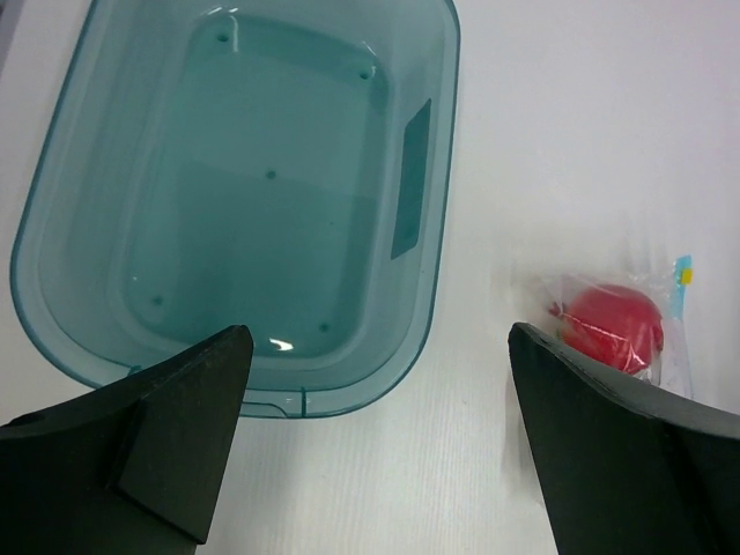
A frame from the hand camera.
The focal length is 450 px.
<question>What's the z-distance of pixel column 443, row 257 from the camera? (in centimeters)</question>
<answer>40.0</answer>
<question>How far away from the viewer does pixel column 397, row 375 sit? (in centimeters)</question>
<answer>28.7</answer>
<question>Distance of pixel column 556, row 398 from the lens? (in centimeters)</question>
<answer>11.0</answer>
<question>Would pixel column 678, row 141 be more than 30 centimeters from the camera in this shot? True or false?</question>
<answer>True</answer>
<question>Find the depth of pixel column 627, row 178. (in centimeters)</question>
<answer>46.4</answer>
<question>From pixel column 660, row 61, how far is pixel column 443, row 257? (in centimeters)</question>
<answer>36.9</answer>
